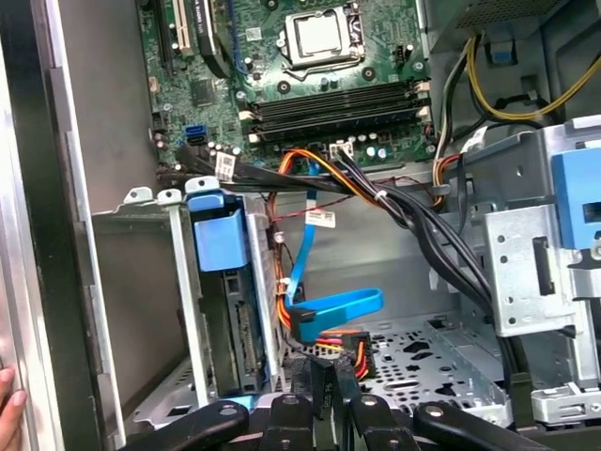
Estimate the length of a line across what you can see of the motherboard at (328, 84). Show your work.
Real size ~ 24.0 cm
Edge pixels: (148, 84), (428, 84)
Size in pixels = 428 - 148 = 280 px
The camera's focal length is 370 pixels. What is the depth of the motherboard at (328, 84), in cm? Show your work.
Depth = focal length * real size / size in pixels = 370 * 24.0 / 280 = 31.7 cm
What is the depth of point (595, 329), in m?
0.178
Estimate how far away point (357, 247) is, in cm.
34.3
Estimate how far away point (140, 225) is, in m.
0.281
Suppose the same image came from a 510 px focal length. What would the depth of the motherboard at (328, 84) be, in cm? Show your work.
Depth = focal length * real size / size in pixels = 510 * 24.0 / 280 = 43.7 cm
